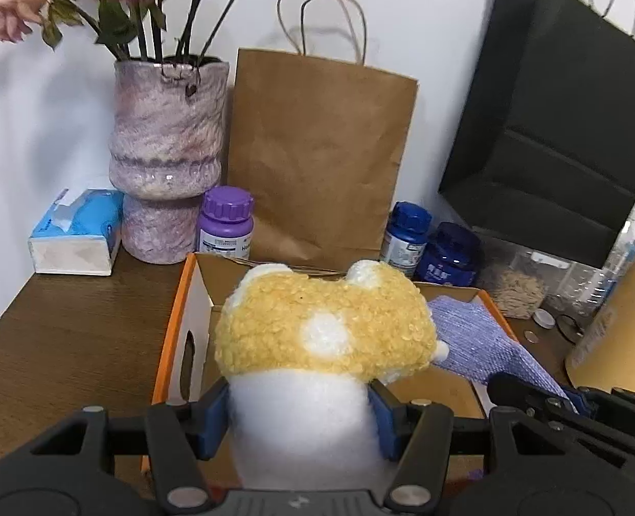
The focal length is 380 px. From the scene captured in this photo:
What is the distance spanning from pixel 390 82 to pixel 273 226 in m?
0.23

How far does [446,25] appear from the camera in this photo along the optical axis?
40.5 centimetres

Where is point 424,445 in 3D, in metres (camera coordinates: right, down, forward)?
(0.025, 0.041, 0.076)

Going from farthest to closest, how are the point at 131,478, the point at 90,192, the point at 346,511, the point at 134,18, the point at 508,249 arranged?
the point at 508,249 > the point at 90,192 > the point at 134,18 > the point at 131,478 > the point at 346,511

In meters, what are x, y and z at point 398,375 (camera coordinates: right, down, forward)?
(0.034, 0.048, 0.150)

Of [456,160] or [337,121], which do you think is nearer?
[337,121]

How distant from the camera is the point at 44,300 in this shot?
34.5 cm

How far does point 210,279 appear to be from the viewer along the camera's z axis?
1.233ft

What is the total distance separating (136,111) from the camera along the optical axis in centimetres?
33.1

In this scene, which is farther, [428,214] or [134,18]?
[428,214]

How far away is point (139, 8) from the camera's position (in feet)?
0.85

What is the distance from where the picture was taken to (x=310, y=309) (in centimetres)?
13.6

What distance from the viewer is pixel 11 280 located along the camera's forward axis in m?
0.58

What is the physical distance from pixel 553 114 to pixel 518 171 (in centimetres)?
8.6

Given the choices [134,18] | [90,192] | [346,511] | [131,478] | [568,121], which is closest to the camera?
[346,511]

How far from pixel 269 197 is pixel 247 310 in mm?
336

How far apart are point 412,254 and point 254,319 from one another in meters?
0.41

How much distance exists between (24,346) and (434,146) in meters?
0.55

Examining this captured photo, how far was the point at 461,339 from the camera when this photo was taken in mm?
196

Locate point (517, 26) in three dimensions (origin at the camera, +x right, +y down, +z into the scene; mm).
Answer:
(232, -272, 337)

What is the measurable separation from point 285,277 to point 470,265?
0.44 metres

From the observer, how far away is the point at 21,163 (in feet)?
1.53

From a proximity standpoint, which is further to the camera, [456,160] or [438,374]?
[456,160]
